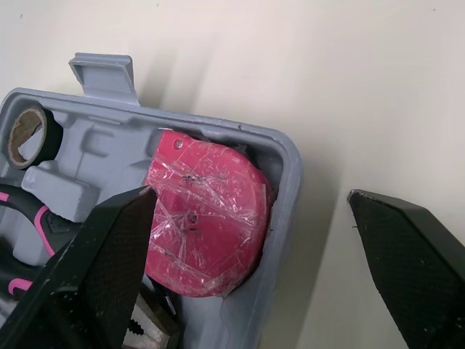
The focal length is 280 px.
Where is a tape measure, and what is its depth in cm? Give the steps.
Position in the image: (203, 211)
Opposite edges: (179, 294), (224, 145)
Size in pixels = sqrt((224 - 179)^2 + (294 - 145)^2) = 156 px
Actual size ≈ 5.9 cm
Depth = focal length * actual size / size in pixels = 280 * 5.9 / 156 = 10.6 cm
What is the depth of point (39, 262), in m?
0.16
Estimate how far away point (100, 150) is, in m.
0.16
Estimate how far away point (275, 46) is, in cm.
13.4
